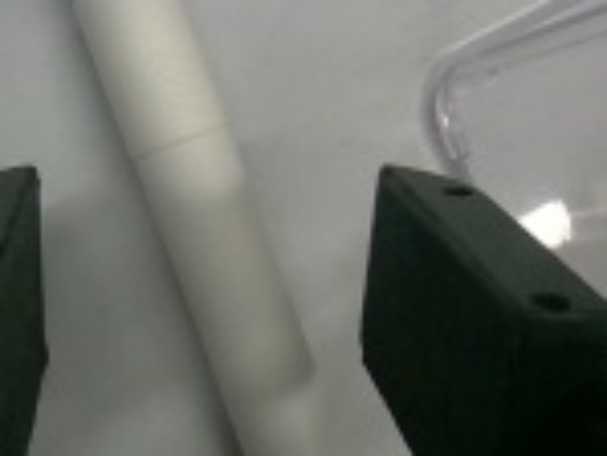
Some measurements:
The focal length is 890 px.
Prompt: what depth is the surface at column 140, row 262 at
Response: 115mm

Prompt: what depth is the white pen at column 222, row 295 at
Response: 109mm

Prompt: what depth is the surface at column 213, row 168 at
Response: 107mm

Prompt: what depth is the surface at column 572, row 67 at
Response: 142mm

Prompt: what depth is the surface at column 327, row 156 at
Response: 126mm

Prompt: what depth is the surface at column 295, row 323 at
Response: 113mm

